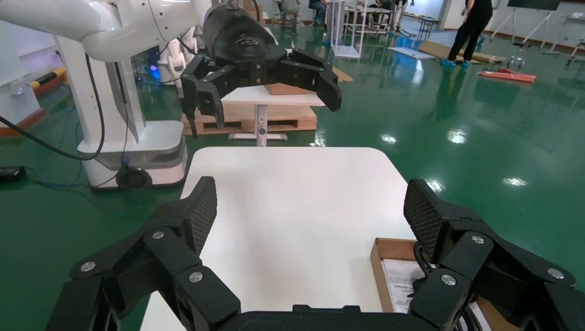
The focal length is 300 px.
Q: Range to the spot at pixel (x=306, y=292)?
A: I'd estimate 18.8 inches.
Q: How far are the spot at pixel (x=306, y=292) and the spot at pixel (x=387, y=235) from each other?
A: My estimate is 7.9 inches.
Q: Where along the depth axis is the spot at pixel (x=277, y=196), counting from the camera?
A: It's 26.8 inches away.
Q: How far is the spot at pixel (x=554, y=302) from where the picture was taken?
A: 3.0 inches.
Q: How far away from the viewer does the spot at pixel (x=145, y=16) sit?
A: It's roughly 22.9 inches from the lens.
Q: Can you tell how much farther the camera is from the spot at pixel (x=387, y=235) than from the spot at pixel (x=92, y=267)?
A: By about 19.3 inches.
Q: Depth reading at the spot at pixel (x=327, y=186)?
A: 27.8 inches, roughly.
